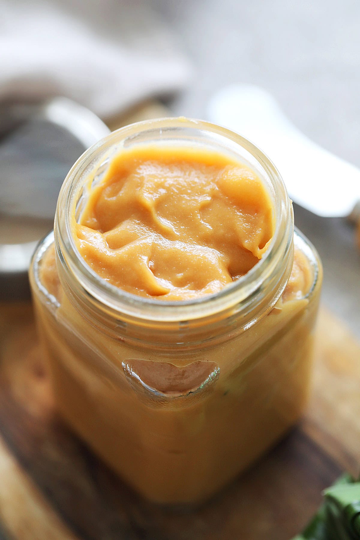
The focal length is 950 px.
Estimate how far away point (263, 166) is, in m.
0.24
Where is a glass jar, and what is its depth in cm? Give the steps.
Position in the image: (178, 350)
Edges: (151, 121), (197, 502)
Span in the image = sqrt((197 - 151)^2 + (502 - 121)^2) = 384 px
Physical span ≈ 9.9 cm
Depth = focal length * physical span / span in the image = 950 * 9.9 / 384 = 24.5 cm
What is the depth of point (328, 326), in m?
0.31
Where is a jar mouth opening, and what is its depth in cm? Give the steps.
Position in the image: (202, 302)
Edges: (54, 230), (291, 211)
Span in the image = sqrt((291 - 54)^2 + (230 - 211)^2) = 238 px
Physical span ≈ 5.7 cm
Depth = focal length * physical span / span in the image = 950 * 5.7 / 238 = 22.8 cm
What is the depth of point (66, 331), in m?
0.25
